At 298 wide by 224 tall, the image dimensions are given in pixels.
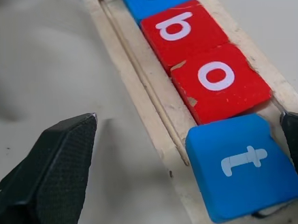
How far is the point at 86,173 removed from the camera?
0.299ft

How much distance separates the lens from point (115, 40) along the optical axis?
0.429ft

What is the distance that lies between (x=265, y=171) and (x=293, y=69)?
5.5 centimetres

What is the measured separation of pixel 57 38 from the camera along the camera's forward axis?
0.460ft

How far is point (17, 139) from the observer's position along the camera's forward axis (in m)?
0.117

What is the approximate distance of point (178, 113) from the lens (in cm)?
10.7

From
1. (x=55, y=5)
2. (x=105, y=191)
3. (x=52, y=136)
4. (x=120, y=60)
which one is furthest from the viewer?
(x=55, y=5)

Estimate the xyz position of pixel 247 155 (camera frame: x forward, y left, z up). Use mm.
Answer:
(85, -31, -14)

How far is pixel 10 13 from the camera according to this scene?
0.502 feet

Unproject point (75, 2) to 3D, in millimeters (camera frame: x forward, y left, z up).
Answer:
(151, 42, 62)

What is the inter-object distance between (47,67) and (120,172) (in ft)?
0.212

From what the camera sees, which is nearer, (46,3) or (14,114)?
(14,114)

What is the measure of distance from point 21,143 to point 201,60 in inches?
3.25

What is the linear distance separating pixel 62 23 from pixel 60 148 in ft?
0.311

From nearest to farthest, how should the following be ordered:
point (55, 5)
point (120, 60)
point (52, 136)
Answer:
point (52, 136), point (120, 60), point (55, 5)

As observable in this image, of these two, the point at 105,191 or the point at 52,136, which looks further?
the point at 105,191

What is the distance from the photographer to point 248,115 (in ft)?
0.298

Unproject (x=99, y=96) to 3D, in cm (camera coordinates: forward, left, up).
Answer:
(12.1, 2.2, 0.7)

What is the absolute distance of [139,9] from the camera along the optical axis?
0.125 m

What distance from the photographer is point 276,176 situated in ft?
0.268

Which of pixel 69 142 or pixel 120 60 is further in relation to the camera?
pixel 120 60

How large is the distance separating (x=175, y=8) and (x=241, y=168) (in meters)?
0.078

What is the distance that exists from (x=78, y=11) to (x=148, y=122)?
8.0 cm
